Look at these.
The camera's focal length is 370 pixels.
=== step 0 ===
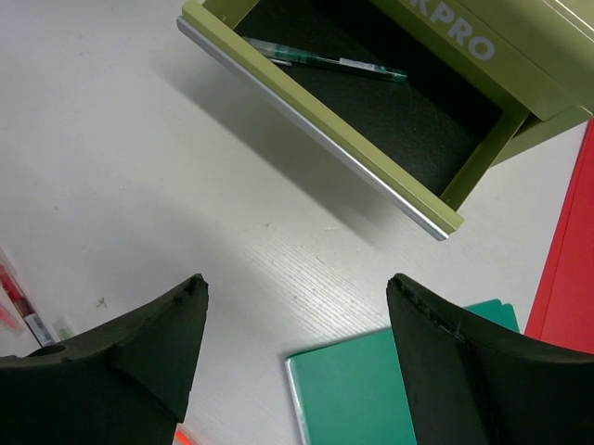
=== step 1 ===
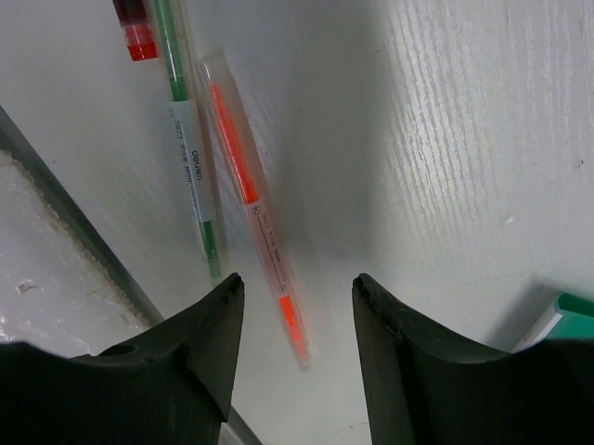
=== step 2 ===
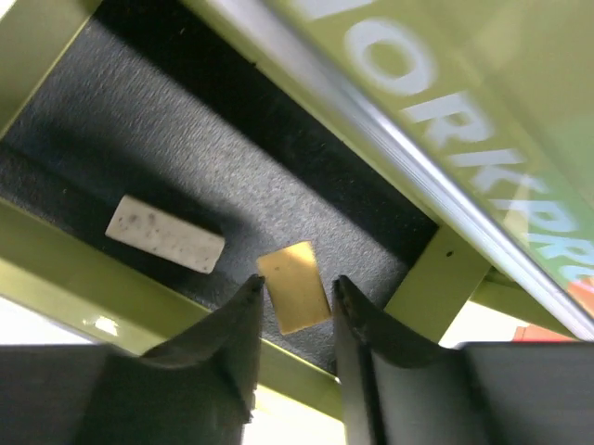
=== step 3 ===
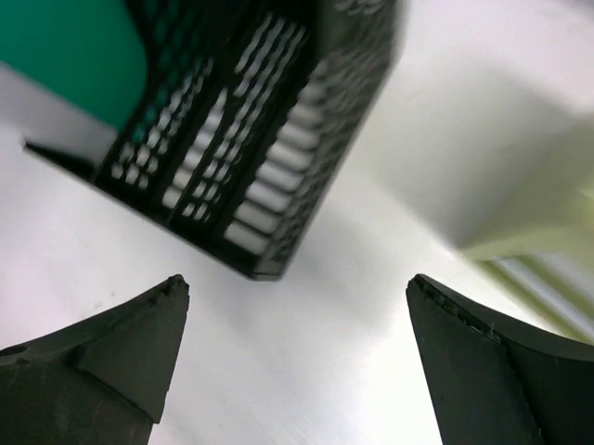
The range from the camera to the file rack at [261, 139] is thirty-seven centimetres.
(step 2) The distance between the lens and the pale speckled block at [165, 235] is nineteen centimetres.
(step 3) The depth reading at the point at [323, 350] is thirty-three centimetres.
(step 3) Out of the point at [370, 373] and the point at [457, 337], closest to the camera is the point at [457, 337].
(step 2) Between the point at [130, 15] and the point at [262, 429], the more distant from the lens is the point at [262, 429].
